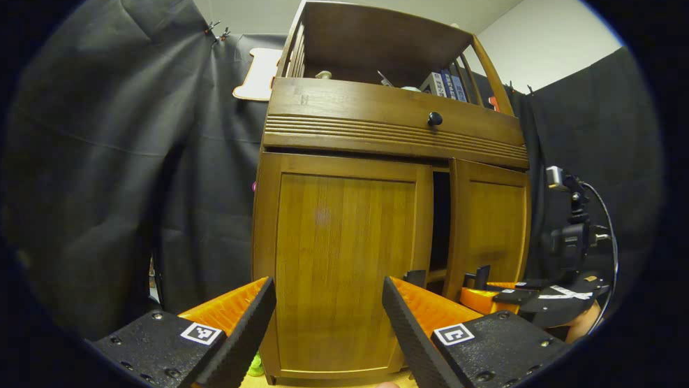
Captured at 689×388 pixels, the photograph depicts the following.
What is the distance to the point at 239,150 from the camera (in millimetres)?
652

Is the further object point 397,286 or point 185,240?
point 185,240

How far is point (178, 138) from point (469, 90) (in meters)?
0.961

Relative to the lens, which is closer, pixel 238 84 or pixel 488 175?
pixel 488 175

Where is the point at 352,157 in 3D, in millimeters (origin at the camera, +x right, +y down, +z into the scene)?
(13, -60, 323)

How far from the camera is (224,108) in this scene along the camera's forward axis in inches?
25.32

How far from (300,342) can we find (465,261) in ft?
1.004

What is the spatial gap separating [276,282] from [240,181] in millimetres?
464

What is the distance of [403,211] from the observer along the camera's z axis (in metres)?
0.331

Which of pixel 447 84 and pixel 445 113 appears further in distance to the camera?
pixel 447 84

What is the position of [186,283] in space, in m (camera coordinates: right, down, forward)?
(-0.479, 0.330, 0.514)

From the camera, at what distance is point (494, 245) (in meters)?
0.333

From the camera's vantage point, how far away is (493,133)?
14.45 inches

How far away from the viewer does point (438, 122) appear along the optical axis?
1.080 feet

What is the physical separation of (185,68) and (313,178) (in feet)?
2.223

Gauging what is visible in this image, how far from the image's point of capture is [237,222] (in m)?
0.630

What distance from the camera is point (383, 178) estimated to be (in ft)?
1.076
